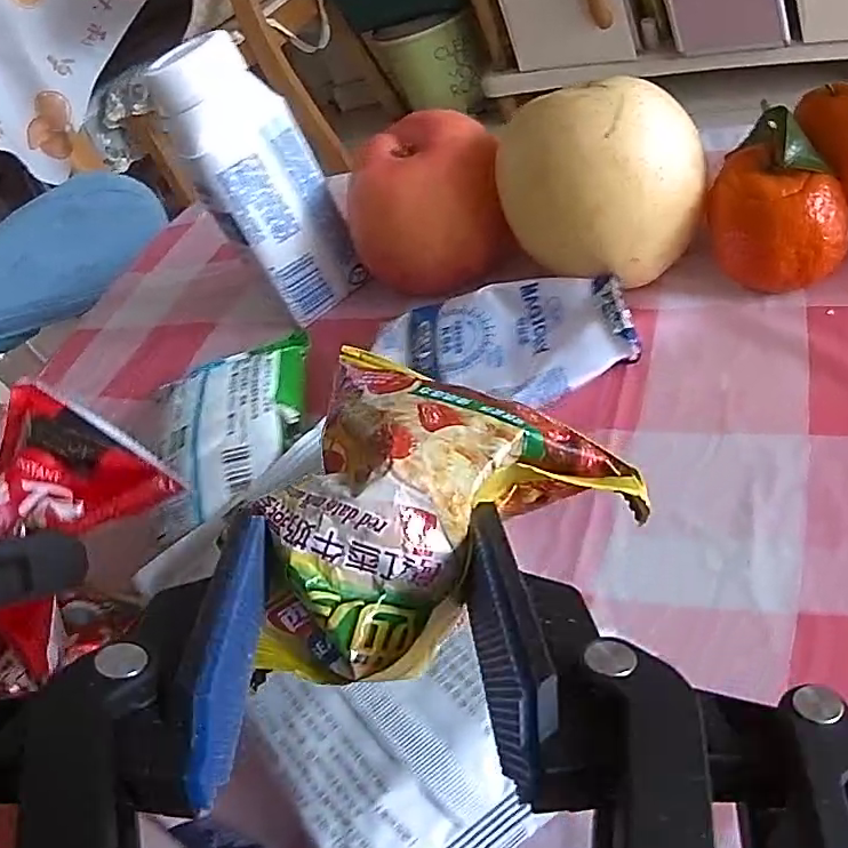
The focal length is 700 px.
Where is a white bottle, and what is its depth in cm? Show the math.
Location: (252, 168)
Edges: (207, 207), (308, 144)
Span in pixels = sqrt((308 - 207)^2 + (207 - 144)^2) = 119 px
True span: about 5.0 cm
Depth = focal length * true span / span in pixels = 700 * 5.0 / 119 = 29.4 cm
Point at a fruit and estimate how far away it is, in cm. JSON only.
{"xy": [601, 168], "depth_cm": 21.4}
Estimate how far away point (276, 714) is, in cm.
16.0
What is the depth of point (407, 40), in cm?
137.0
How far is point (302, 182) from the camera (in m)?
0.292
